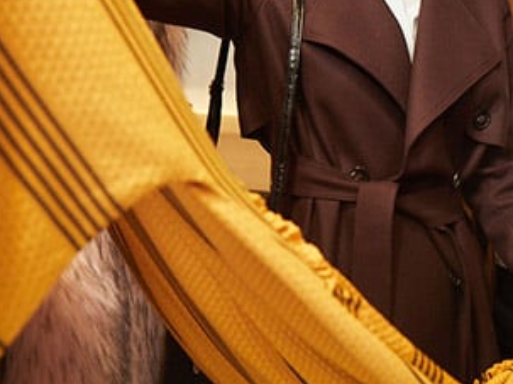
Please tell me the depth of the brown trench coat at (378, 117) as seen from the camera. Answer: 1.65 metres
Estimate the distance between the camera and the trench coat belt. Answer: 1.61 metres
Camera distance of the trench coat lapel at (446, 43)? Answer: 1.69 metres
how far away is pixel (4, 53) from the camera in this shot Answer: 1.04 metres
